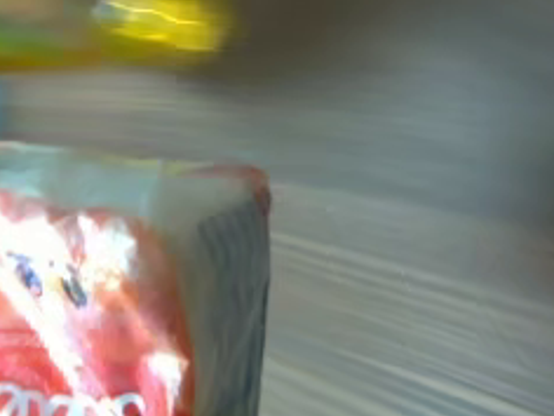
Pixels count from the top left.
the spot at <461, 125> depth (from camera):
6.0 in
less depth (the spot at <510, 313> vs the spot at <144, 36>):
the spot at <510, 313>
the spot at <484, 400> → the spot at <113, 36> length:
4.9 in
